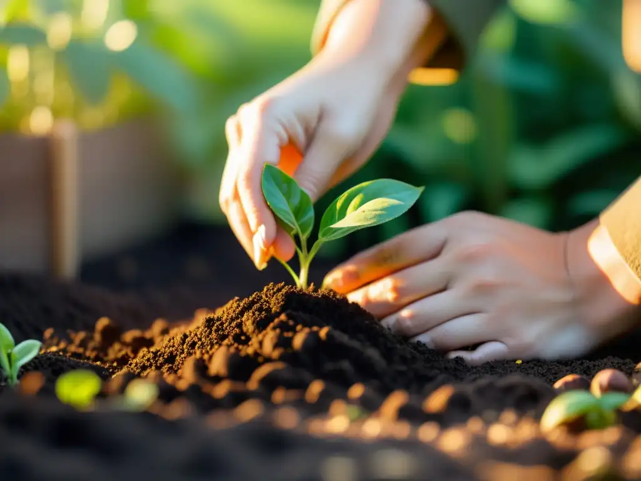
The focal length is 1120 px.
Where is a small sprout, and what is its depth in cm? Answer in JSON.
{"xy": [337, 215], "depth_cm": 59.9}
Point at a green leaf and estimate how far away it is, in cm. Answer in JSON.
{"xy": [367, 207], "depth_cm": 57.8}
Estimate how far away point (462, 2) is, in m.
0.74
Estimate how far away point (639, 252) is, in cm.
62.2
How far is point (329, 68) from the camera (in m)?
0.69
